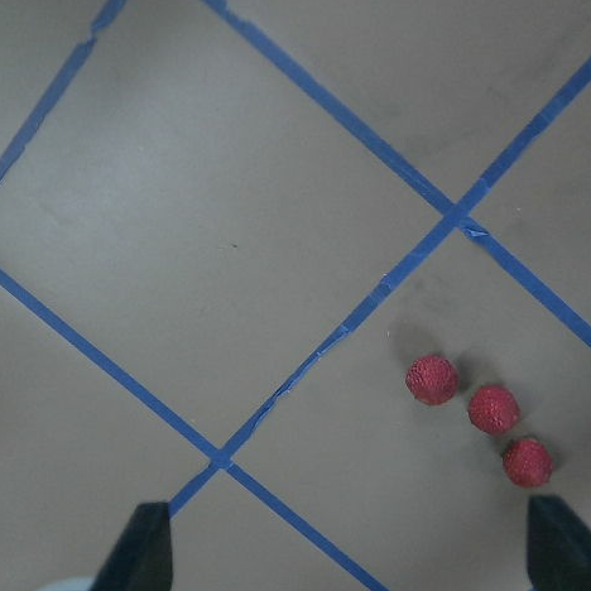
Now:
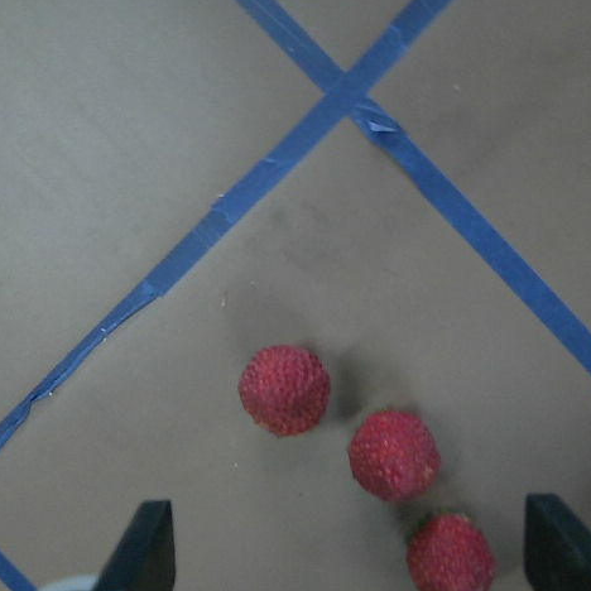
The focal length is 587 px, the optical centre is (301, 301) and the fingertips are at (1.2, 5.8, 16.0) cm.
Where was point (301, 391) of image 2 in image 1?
[446, 381]
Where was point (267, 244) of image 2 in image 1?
[413, 300]
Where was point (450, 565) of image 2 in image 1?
[529, 464]
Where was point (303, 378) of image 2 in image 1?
[446, 374]
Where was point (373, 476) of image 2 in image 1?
[486, 422]
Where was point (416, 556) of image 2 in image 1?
[508, 462]
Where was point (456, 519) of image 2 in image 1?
[530, 441]
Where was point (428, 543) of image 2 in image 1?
[516, 454]
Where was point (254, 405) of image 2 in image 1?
[418, 391]
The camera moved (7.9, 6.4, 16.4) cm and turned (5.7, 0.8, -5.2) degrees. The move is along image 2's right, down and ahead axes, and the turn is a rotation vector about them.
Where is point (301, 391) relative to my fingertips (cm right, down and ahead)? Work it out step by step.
Match in image 1: (446, 381)
Lens distortion: small
Without the rotation = (446, 381) rotated by (-5.7, -0.8, 5.2) degrees = (429, 454)
Parallax in x = 429 - 301 = 128 px
Pixels from centre = 429 - 301 = 128 px
Depth = (focal length * move right - pixels from centre * move ahead) / parallax = (587 * 7.9 - 128 * 16.4) / 128 = (4637.3 - 2099.2) / 128 = 2538.1 / 128 = 19.8 cm
Right of the camera = (x - centre x) * depth / focal length = (301 - 301) * 19.8 / 587 = 0.0 cm
Down from the camera = (y - centre y) * depth / focal length = (391 - 301) * 19.8 / 587 = 3.0 cm
From the fingertips = (right, down, depth) - fingertips = (0.0, 3.0, 19.8) - (1.2, 5.8, 16.0) = (-1.2, -2.8, 3.8) cm
Between the fingers? no
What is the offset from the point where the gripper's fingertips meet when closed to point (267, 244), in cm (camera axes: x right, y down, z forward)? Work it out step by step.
Match in image 1: (413, 300)
Lens distortion: small
Without the rotation = (413, 300) rotated by (-5.7, -0.8, 5.2) degrees = (402, 368)
Parallax in x = 402 - 267 = 135 px
Pixels from centre = 402 - 301 = 101 px
Depth = (focal length * move right - pixels from centre * move ahead) / parallax = (587 * 7.9 - 101 * 16.4) / 135 = (4637.3 - 1656.4) / 135 = 2980.9 / 135 = 22.1 cm
Right of the camera = (x - centre x) * depth / focal length = (267 - 301) * 22.1 / 587 = -1.3 cm
Down from the camera = (y - centre y) * depth / focal length = (244 - 301) * 22.1 / 587 = -2.1 cm
From the fingertips = (right, down, depth) - fingertips = (-1.3, -2.1, 22.1) - (1.2, 5.8, 16.0) = (-2.5, -7.9, 6.1) cm
Between the fingers? no
